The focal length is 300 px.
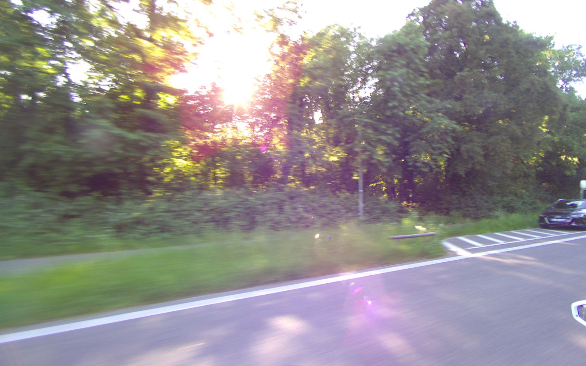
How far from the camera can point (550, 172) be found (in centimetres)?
3286

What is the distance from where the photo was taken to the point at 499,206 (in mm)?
22673

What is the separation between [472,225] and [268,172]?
420 inches

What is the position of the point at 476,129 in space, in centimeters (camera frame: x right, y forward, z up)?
(1108, 1834, 327)

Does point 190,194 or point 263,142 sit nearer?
point 190,194

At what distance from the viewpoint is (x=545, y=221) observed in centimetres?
1467

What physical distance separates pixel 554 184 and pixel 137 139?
1575 inches

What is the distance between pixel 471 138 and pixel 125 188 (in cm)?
1802

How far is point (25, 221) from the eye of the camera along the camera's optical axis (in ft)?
29.0

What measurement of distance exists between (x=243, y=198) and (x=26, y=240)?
7.49 m

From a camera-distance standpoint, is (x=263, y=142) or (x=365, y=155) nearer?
(x=365, y=155)

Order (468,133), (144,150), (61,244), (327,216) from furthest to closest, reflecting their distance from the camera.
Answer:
(468,133) > (327,216) > (144,150) > (61,244)

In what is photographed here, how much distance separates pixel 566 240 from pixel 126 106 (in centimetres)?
1834

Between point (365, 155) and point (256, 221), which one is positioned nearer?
point (256, 221)

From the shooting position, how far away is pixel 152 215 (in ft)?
36.7

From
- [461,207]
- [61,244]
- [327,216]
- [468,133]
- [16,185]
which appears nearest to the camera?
[61,244]

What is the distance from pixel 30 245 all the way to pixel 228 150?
29.5 ft

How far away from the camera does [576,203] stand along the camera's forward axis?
14.8 m

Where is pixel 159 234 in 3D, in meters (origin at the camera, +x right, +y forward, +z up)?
(-4.74, 10.48, -1.65)

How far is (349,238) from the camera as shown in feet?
24.5

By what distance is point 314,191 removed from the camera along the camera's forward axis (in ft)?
62.2

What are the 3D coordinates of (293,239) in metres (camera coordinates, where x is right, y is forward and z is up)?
(-0.04, 7.61, -1.32)

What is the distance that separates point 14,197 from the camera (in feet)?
33.0
